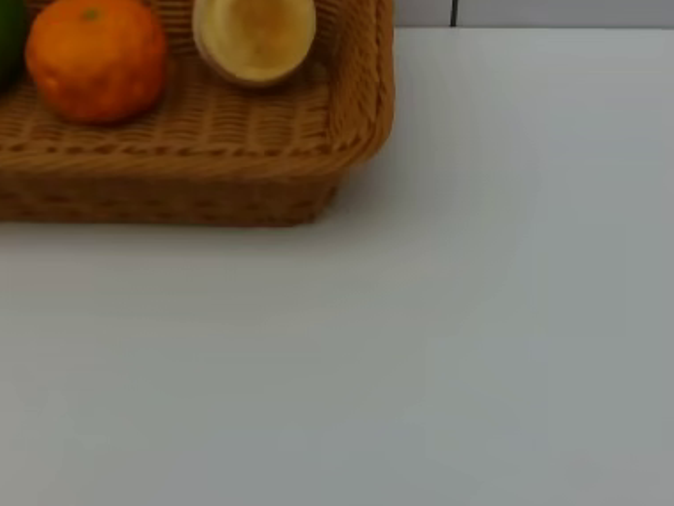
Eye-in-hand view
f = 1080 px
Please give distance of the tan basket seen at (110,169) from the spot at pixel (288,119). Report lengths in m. 0.159 m
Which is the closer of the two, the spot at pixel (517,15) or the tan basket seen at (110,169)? The tan basket seen at (110,169)
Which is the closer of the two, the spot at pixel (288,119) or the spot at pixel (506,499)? The spot at pixel (506,499)
